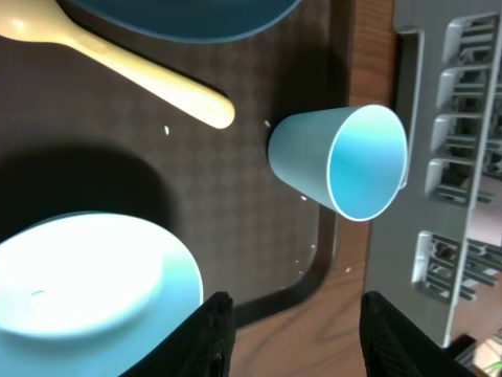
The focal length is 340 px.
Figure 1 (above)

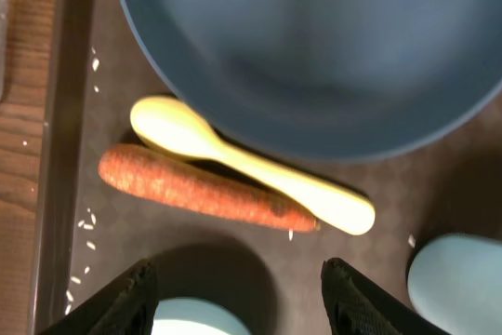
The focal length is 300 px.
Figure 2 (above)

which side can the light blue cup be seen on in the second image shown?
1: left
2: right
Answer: 2
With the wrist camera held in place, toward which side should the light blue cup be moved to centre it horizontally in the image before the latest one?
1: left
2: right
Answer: 1
